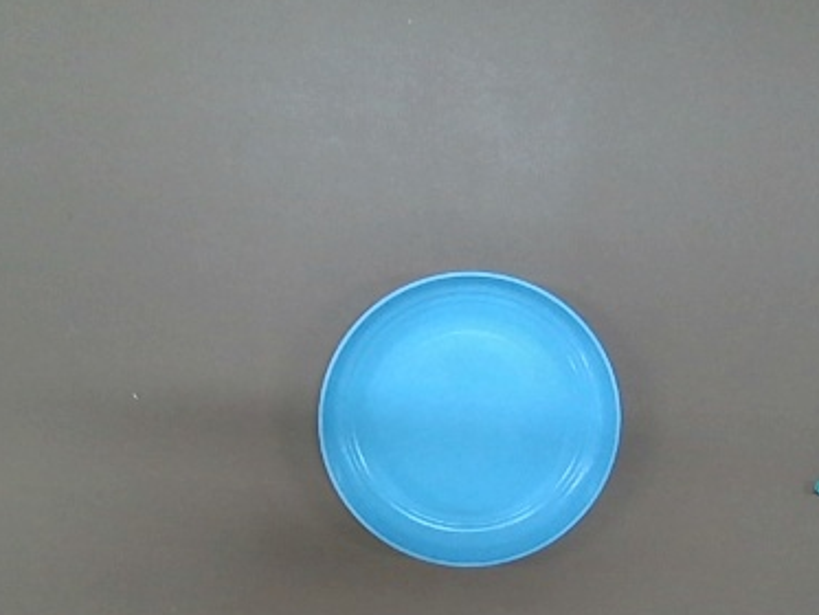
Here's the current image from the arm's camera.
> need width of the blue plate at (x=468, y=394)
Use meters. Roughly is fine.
0.20 m.
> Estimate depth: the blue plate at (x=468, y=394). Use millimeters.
568 mm.
